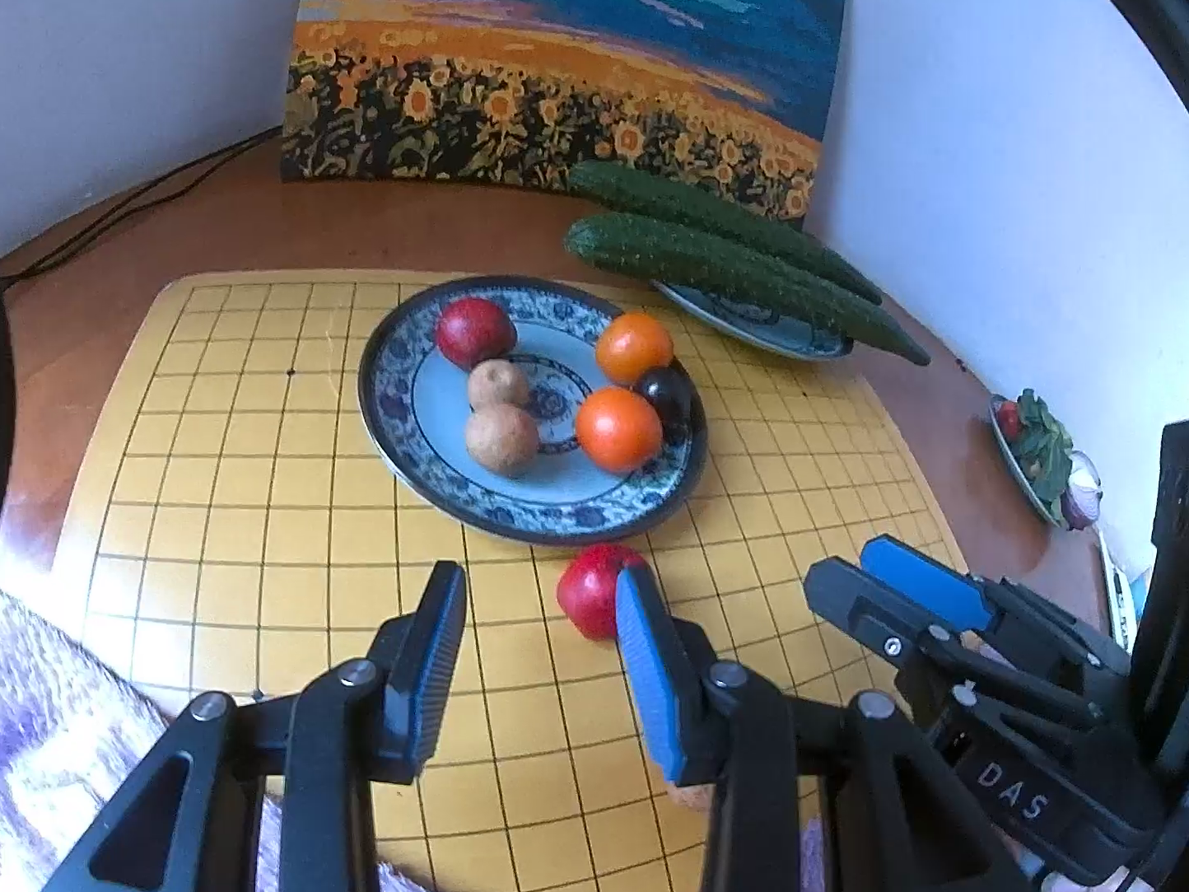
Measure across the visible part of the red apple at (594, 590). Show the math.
True span: about 2.9 cm
Edge pixels: (578, 630), (614, 544)
Span in pixels = sqrt((614 - 578)^2 + (630 - 544)^2) = 93 px
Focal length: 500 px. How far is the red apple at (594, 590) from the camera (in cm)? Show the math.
Distance from the camera = focal length * true span / span in pixels = 500 * 2.9 / 93 = 15.6 cm
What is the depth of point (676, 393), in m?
0.200
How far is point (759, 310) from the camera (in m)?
0.313
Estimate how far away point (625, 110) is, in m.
0.340
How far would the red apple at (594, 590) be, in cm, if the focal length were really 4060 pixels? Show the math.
Distance from the camera = focal length * true span / span in pixels = 4060 * 2.9 / 93 = 126.6 cm
